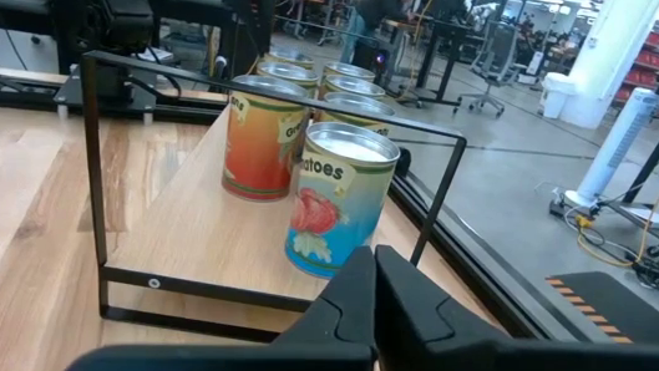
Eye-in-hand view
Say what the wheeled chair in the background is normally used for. Sitting on
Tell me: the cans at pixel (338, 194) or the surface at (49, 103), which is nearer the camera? The cans at pixel (338, 194).
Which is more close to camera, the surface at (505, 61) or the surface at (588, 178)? The surface at (588, 178).
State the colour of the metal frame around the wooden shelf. The metal frame is black.
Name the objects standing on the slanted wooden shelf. Cans
